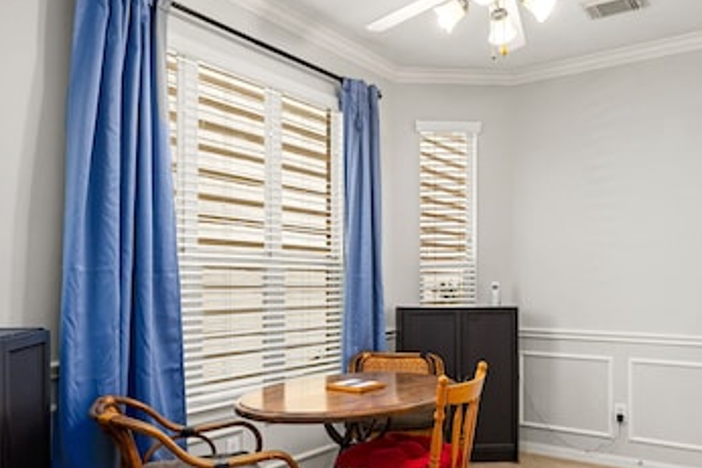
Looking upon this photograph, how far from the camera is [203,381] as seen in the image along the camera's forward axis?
9.95ft

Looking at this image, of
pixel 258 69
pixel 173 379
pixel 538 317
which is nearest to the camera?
pixel 173 379

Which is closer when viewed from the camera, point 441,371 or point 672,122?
point 441,371

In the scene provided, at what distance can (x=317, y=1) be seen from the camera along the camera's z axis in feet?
11.7

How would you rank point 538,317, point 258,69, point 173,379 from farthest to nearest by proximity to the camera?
point 538,317 > point 258,69 > point 173,379

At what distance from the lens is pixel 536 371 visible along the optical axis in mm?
4330

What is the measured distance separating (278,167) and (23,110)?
1.44 m

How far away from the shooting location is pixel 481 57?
4357 millimetres

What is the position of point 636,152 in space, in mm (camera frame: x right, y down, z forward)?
(1992, -549, 4092)

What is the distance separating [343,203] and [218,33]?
4.23 ft

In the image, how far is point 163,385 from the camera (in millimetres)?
2686

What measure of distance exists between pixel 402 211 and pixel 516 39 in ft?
6.39

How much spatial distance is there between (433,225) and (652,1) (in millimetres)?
1985

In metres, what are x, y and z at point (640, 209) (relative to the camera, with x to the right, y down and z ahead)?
(2.02, -0.16, 4.05)

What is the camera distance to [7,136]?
2.38 m

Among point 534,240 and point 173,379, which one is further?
point 534,240

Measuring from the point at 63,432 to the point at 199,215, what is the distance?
1.22 meters

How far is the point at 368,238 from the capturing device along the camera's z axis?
13.0 ft

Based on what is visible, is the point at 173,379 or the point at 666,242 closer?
the point at 173,379

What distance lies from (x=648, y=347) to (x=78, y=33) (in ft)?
12.5

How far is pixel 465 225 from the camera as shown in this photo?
4535 mm

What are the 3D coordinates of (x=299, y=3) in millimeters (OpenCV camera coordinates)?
(-295, -1333, 3603)

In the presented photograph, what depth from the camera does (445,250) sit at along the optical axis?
4.51 meters
